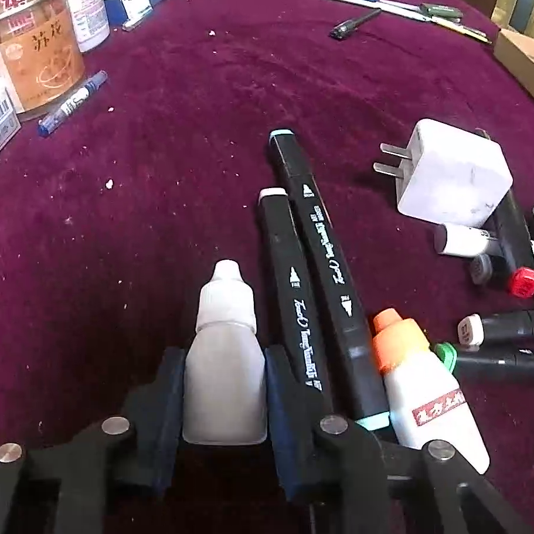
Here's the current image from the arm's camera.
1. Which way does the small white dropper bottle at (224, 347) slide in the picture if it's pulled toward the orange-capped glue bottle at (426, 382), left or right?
right
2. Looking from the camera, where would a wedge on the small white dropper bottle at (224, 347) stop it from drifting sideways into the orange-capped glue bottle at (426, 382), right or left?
right
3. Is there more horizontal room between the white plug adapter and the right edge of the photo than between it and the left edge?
no
